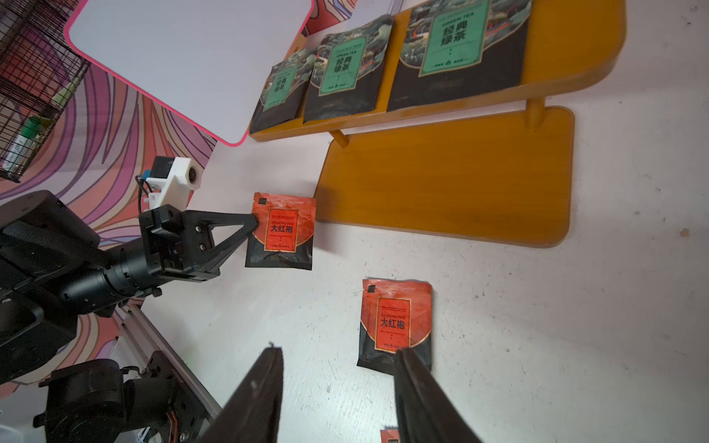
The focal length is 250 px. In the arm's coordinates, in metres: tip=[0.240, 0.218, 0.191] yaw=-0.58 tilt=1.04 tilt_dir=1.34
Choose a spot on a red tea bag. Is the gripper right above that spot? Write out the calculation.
Red tea bag: at (395, 322)
Spot straight below the gripper: (441, 362)
Offset right in the image ≈ -0.039 m
Offset up in the image ≈ 0.036 m
Image right, in the arm's axes = (cos(yaw), sin(yaw)) = (cos(-0.58), sin(-0.58)) = (0.836, -0.548)
Image up, in the arm's axes = (-sin(yaw), cos(yaw)) = (0.548, 0.836)
Move = offset right × image right + offset up × image up = -0.039 × (0.836, -0.548) + 0.036 × (0.548, 0.836) = (-0.013, 0.051) m
Target = tip + move = (0.240, 0.218) + (-0.013, 0.051) = (0.227, 0.269) m
Length of the move = √((-0.013)² + 0.051²) = 0.053 m
Lined up (within 0.02 m)? 0.053 ≥ 0.02, so no
